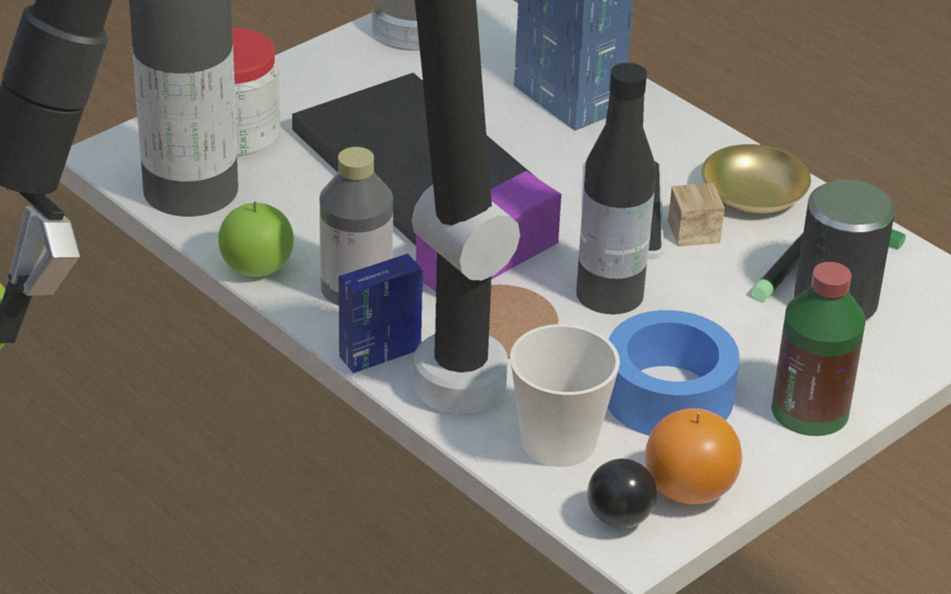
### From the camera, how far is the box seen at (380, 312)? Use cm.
Measured from the camera, the box seen at (380, 312) is 190 centimetres away.

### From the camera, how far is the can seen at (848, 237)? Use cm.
Measured from the camera, the can seen at (848, 237) is 193 centimetres away.

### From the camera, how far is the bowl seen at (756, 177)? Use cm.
Measured from the camera, the bowl seen at (756, 177) is 216 centimetres away.

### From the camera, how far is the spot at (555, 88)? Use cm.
Measured from the camera, the spot at (555, 88) is 222 centimetres away.

